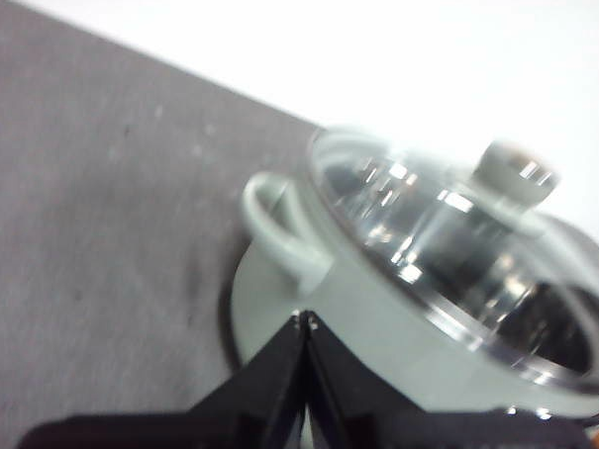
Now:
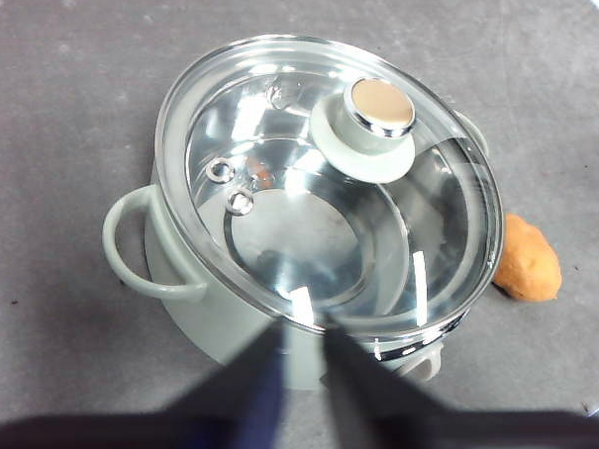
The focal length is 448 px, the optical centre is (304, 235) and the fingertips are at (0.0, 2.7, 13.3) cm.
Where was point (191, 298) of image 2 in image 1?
[307, 276]
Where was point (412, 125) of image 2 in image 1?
[549, 178]
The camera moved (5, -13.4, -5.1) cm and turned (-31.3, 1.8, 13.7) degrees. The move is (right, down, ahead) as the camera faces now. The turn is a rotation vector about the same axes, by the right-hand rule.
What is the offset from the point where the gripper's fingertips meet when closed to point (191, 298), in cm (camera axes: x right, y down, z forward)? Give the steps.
Same point in image 1: (307, 276)
Lens distortion: small
Corrected for the turn = (307, 276) rotated by (31.3, -1.8, -13.7) degrees = (271, 18)
Shift in y = 18 - 298 = -280 px
Pixels from centre = 18 - 235 = -217 px
Depth = (focal length × move down - pixels from centre × move ahead) / shift = (448 × (-13.4) - (-217) × (-5.1)) / (-280) = (-6003.2 - 1106.7) / (-280) = -7109.9 / (-280) = 25.4 cm
Right of the camera = (x - centre x) × depth / focal length = (191 - 304) × 25.4 / 448 = -6.4 cm
Down from the camera = (y - centre y) × depth / focal length = (298 - 235) × 25.4 / 448 = 3.6 cm
Offset = (right, down, depth) - fingertips = (-6.4, 3.6, 25.4) - (0.0, 2.7, 13.3) = (-6.4, 0.9, 12.1) cm
Between the fingers? no
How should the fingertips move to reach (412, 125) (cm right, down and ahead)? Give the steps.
Same point in image 1: (549, 178)
Lens distortion: small
Corrected for the turn = (549, 178) rotated by (31.3, -1.8, -13.7) degrees = (543, -198)
Shift in y = -198 - 125 = -323 px
Pixels from centre = -198 - 235 = -433 px
Depth = (focal length × move down - pixels from centre × move ahead) / shift = (448 × (-13.4) - (-433) × (-5.1)) / (-323) = (-6003.2 - 2208.3) / (-323) = -8211.5 / (-323) = 25.4 cm
Right of the camera = (x - centre x) × depth / focal length = (412 - 304) × 25.4 / 448 = 6.1 cm
Down from the camera = (y - centre y) × depth / focal length = (125 - 235) × 25.4 / 448 = -6.2 cm
Offset = (right, down, depth) - fingertips = (6.1, -6.2, 25.4) - (0.0, 2.7, 13.3) = (6.1, -8.9, 12.1) cm
Between the fingers? no
